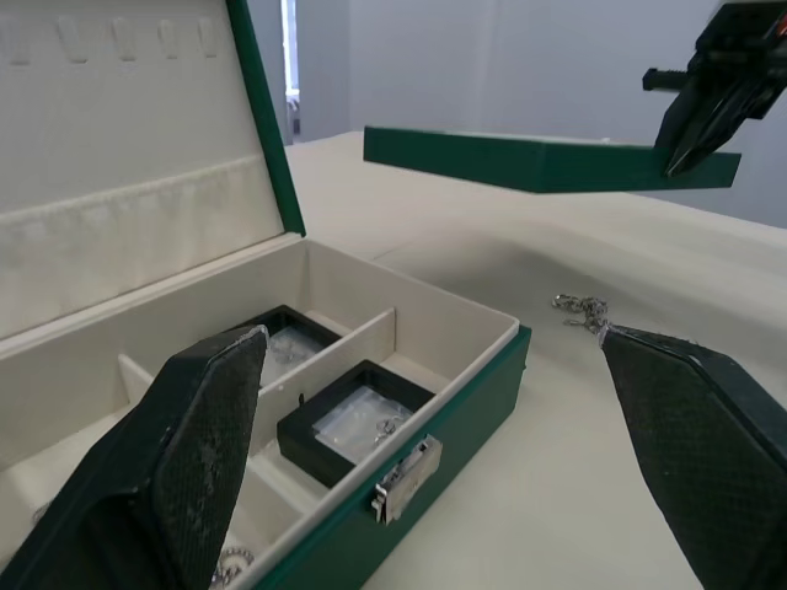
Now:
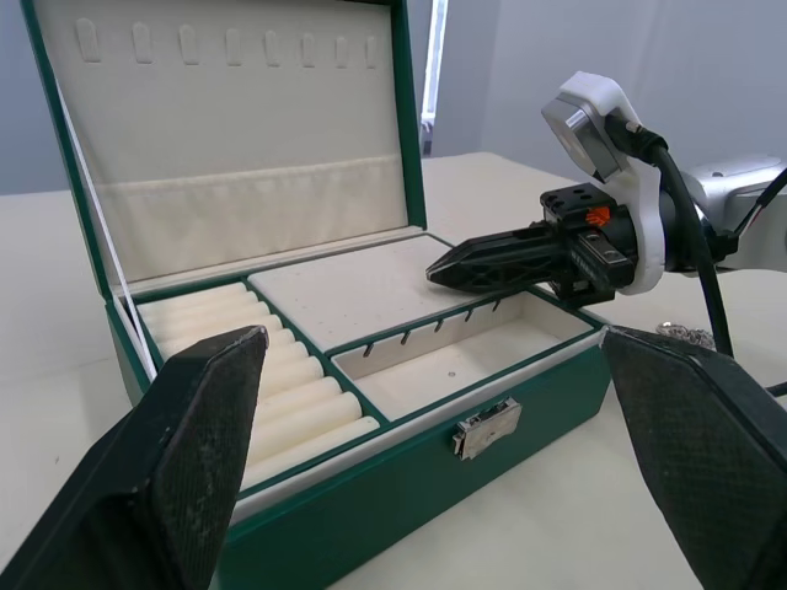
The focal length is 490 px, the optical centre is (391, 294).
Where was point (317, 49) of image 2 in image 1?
[139, 37]
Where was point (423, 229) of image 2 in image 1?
[302, 235]
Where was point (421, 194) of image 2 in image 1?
[294, 196]
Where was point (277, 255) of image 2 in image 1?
[130, 294]
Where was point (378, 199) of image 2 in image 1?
[245, 209]
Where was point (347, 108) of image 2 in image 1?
[190, 107]
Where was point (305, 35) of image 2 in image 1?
[118, 19]
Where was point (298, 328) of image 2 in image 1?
hidden
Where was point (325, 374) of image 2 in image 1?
hidden
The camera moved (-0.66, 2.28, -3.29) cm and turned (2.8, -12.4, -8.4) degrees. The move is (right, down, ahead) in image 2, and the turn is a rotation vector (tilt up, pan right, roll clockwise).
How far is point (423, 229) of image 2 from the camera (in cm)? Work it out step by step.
In image 1: (302, 235)
Lens distortion: small
With the camera's turn undone = (302, 235) rotated by (-2.8, 12.4, 8.4) degrees = (416, 255)
Parallax in y = 255 − 229 = 26 px
Pixels from centre = 255 − 294 = -39 px
Depth = (focal length × move down − pixels from centre × move ahead) / parallax = (490 × 2.28 − (-39) × (-3.29)) / 26 = (1117.2 − 128.31) / 26 = 988.89 / 26 = 38.0 cm
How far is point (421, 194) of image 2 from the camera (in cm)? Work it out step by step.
In image 1: (294, 196)
Lens distortion: small
With the camera's turn undone = (294, 196) rotated by (-2.8, 12.4, 8.4) degrees = (414, 217)
Parallax in y = 217 − 194 = 23 px
Pixels from centre = 217 − 294 = -77 px
Depth = (focal length × move down − pixels from centre × move ahead) / parallax = (490 × 2.28 − (-77) × (-3.29)) / 23 = (1117.2 − 253.33) / 23 = 863.87 / 23 = 37.6 cm
